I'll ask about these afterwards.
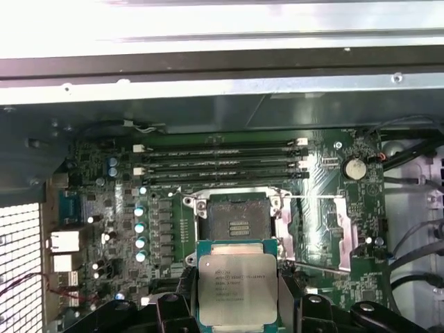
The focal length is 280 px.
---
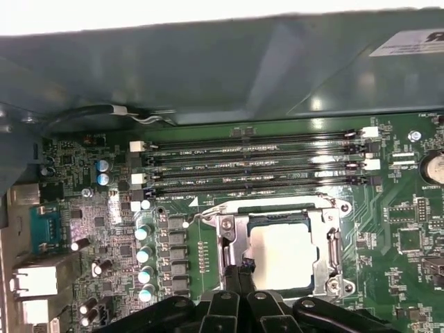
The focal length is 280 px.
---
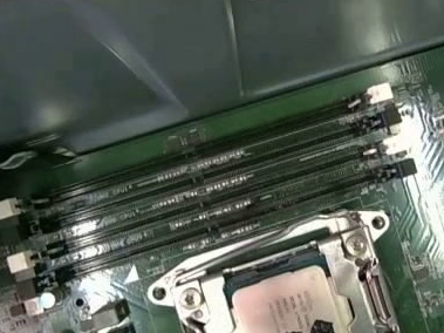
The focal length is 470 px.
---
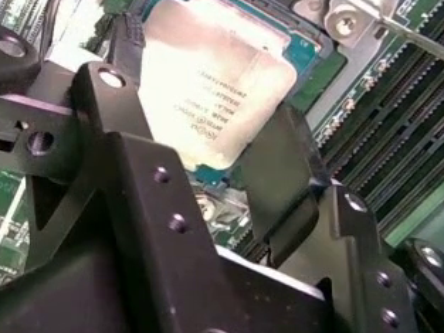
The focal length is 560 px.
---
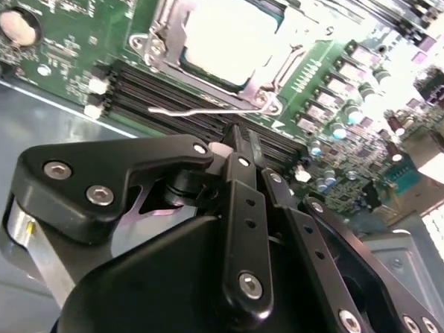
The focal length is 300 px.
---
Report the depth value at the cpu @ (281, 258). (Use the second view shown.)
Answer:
It's about 7 inches away.
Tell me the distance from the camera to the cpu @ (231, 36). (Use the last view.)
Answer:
6 inches.
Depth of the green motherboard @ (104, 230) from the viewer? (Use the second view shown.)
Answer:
About 8 inches from the camera.
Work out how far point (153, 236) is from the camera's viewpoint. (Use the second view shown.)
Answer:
8 inches from the camera.
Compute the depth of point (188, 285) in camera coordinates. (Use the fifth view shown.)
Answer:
The depth is 3 inches.
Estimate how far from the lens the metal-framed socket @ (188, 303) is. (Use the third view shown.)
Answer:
Close to 7 inches.
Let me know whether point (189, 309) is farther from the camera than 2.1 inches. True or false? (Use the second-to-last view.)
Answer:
True
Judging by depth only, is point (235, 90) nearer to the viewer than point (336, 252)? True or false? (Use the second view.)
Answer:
True
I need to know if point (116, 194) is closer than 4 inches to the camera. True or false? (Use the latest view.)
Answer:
True
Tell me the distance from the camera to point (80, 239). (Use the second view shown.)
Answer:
Roughly 7 inches.
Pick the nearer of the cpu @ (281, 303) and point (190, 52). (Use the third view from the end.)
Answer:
Going with point (190, 52).
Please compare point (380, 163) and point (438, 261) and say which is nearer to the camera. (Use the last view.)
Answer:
The nearer one is point (438, 261).
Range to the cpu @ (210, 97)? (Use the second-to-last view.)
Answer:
Roughly 6 inches from the viewpoint.
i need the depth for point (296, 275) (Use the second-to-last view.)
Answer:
Roughly 5 inches from the viewpoint.
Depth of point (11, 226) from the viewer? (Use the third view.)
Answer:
Maybe 7 inches.
